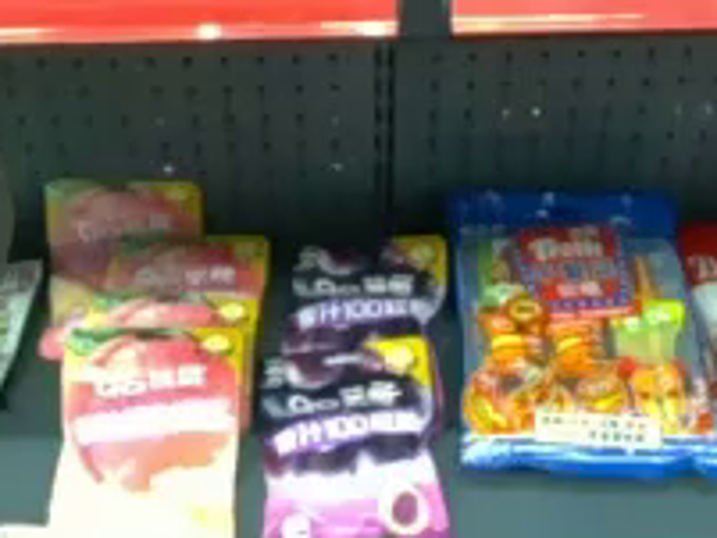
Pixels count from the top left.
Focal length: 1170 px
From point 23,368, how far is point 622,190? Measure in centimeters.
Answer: roughly 43.9 cm
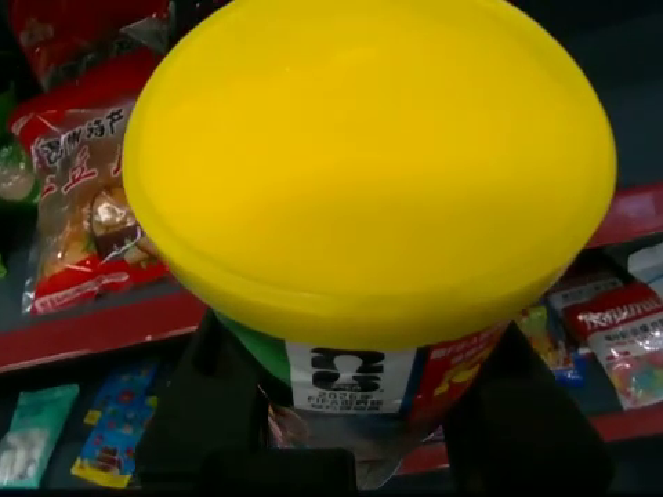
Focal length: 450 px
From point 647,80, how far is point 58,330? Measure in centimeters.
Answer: roughly 60.5 cm
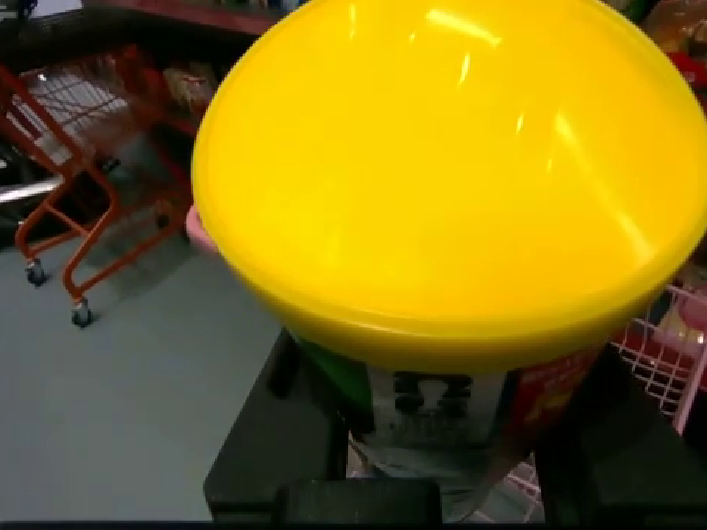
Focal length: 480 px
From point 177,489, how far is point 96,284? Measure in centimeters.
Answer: roughly 102.8 cm
